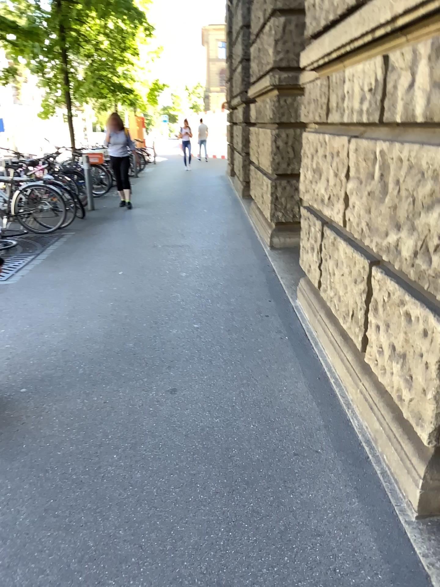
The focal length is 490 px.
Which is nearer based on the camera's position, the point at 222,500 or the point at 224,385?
the point at 222,500

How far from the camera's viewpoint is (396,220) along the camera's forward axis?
1775 mm

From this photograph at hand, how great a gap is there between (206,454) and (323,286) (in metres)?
1.33

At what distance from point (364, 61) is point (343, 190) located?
0.59 m

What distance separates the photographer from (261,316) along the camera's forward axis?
3.57 meters

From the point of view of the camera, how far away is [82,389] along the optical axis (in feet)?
8.81

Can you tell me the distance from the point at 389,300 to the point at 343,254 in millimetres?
648

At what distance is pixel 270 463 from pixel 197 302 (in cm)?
200

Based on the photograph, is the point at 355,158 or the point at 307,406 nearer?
the point at 355,158

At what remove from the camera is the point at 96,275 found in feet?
15.5

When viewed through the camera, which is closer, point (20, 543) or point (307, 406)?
point (20, 543)

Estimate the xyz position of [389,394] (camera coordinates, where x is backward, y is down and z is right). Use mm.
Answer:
(-1909, 401, 659)

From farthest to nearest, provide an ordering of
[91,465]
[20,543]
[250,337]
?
[250,337]
[91,465]
[20,543]

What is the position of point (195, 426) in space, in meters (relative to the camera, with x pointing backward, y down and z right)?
(-2.32, 0.64, -0.12)

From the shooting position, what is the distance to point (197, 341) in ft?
10.5

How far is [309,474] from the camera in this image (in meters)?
1.97

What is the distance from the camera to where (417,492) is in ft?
5.56

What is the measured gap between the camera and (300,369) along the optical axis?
279cm

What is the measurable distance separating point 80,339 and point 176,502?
1732 millimetres

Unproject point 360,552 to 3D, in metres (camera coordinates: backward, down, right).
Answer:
(-1.60, 0.85, 0.46)

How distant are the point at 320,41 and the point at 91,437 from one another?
7.79 ft

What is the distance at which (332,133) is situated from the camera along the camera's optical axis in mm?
2611

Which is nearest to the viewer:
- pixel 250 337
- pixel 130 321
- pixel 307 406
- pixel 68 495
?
pixel 68 495
